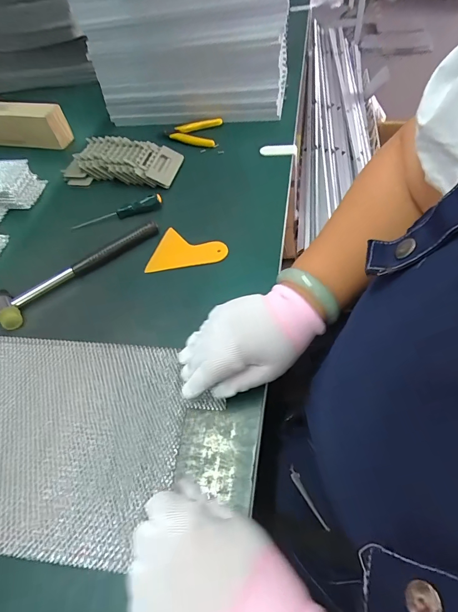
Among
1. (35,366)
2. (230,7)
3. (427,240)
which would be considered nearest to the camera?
(427,240)

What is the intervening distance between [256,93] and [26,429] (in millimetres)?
621

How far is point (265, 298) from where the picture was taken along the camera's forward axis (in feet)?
1.137

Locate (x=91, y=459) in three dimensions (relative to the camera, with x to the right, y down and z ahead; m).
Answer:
(-0.131, 0.146, 0.330)

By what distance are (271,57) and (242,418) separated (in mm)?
569

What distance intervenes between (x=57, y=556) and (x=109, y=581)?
0.161ft

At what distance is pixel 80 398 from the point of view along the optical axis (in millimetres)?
368

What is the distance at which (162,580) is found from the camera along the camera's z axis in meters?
0.225

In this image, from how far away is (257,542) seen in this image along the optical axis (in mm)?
234

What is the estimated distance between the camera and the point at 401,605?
0.141m

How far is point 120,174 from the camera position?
575mm

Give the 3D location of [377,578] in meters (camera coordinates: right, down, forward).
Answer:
(0.064, 0.118, 0.149)

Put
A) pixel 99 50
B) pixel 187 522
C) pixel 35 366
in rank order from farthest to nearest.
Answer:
1. pixel 99 50
2. pixel 35 366
3. pixel 187 522

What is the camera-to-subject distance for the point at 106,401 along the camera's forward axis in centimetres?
36.4

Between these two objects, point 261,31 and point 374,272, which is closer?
point 374,272

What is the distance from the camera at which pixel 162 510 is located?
9.60 inches

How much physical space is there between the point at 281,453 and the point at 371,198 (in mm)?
276

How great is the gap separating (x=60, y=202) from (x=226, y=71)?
0.361 m

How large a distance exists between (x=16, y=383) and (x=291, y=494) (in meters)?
0.317

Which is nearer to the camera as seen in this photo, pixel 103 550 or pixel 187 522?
pixel 187 522

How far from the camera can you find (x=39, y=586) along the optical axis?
0.278 m

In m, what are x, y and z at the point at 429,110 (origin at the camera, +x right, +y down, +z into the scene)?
(0.139, -0.134, 0.242)
